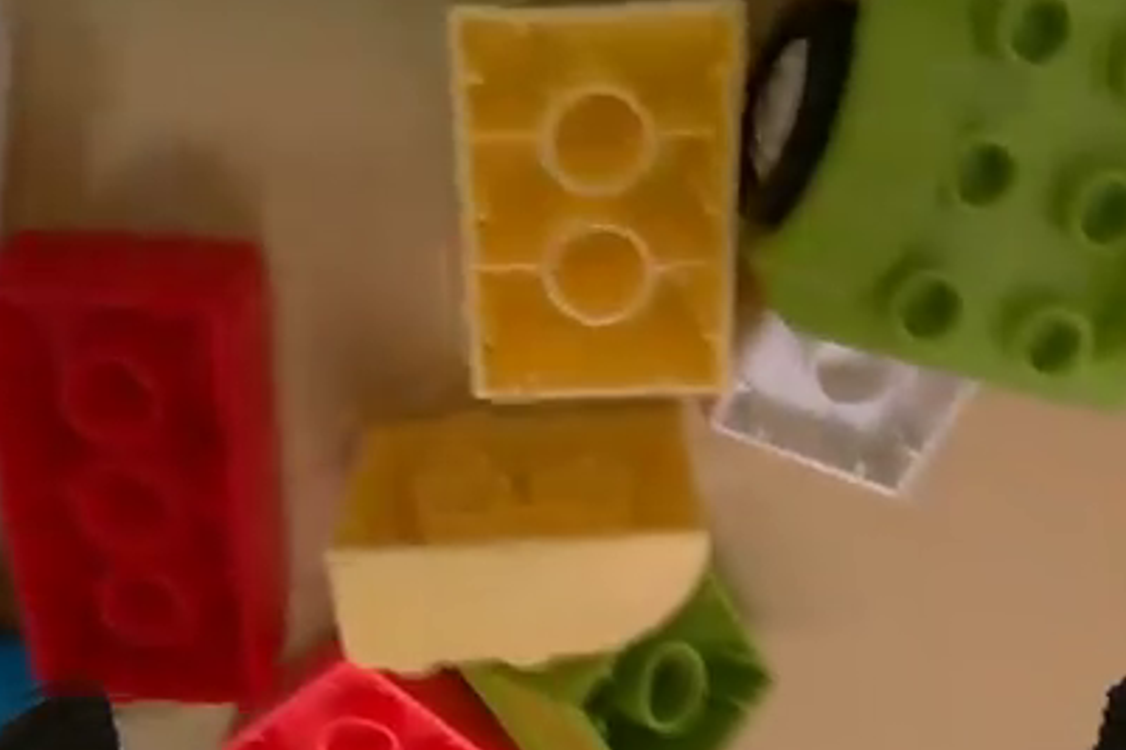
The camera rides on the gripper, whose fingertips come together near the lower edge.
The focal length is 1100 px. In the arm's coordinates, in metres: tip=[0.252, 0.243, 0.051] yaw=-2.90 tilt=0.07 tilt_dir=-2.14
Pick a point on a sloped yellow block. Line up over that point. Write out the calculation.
Sloped yellow block: pixel (523, 543)
Where the gripper would land: (583, 376)
Error right in the image ~ -0.009 m
Error up in the image ~ -0.011 m
Image right, in the arm's axes = (cos(yaw), sin(yaw)) = (cos(-2.90), sin(-2.90)) = (-0.971, -0.239)
Image up, in the arm's axes = (-sin(yaw), cos(yaw)) = (0.239, -0.971)
Move = error right * image right + error up * image up = -0.009 * (-0.971, -0.239) + (-0.011) * (0.239, -0.971) = (0.006, 0.013) m
New position = tip + move = (0.252, 0.243) + (0.006, 0.013) = (0.258, 0.256) m
Length of the move = sqrt(0.006**2 + 0.013**2) = 0.014 m
Lined up before the move (within 0.02 m)? 0.014 < 0.02, so yes
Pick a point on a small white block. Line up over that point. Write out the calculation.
Small white block: pixel (840, 403)
Where the gripper would land: (583, 376)
Error right in the image ~ 0.036 m
Error up in the image ~ -0.001 m
Image right, in the arm's axes = (cos(yaw), sin(yaw)) = (cos(-2.90), sin(-2.90)) = (-0.971, -0.239)
Image up, in the arm's axes = (-sin(yaw), cos(yaw)) = (0.239, -0.971)
Move = error right * image right + error up * image up = 0.036 * (-0.971, -0.239) + (-0.001) * (0.239, -0.971) = (-0.035, -0.008) m
New position = tip + move = (0.252, 0.243) + (-0.035, -0.008) = (0.217, 0.235) m
Length of the move = sqrt((-0.035)**2 + (-0.008)**2) = 0.036 m
Lined up before the move (within 0.02 m)? 0.036 >= 0.02, so no
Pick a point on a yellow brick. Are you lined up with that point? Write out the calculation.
Yellow brick: pixel (599, 290)
Where the gripper would land: (583, 376)
Error right in the image ~ 0.001 m
Error up in the image ~ 0.021 m
Image right, in the arm's axes = (cos(yaw), sin(yaw)) = (cos(-2.90), sin(-2.90)) = (-0.971, -0.239)
Image up, in the arm's axes = (-sin(yaw), cos(yaw)) = (0.239, -0.971)
Move = error right * image right + error up * image up = 0.001 * (-0.971, -0.239) + 0.021 * (0.239, -0.971) = (0.004, -0.021) m
New position = tip + move = (0.252, 0.243) + (0.004, -0.021) = (0.256, 0.222) m
Length of the move = sqrt(0.004**2 + (-0.021)**2) = 0.021 m
Lined up (within 0.02 m)? 0.021 >= 0.02, so no
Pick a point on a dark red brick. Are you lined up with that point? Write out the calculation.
Dark red brick: pixel (127, 467)
Where the gripper would land: (583, 376)
Error right in the image ~ -0.061 m
Error up in the image ~ -0.002 m
Image right, in the arm's axes = (cos(yaw), sin(yaw)) = (cos(-2.90), sin(-2.90)) = (-0.971, -0.239)
Image up, in the arm's axes = (-sin(yaw), cos(yaw)) = (0.239, -0.971)
Move = error right * image right + error up * image up = -0.061 * (-0.971, -0.239) + (-0.002) * (0.239, -0.971) = (0.059, 0.017) m
New position = tip + move = (0.252, 0.243) + (0.059, 0.017) = (0.311, 0.260) m
Length of the move = sqrt(0.059**2 + 0.017**2) = 0.061 m
Lined up (within 0.02 m)? 0.061 >= 0.02, so no
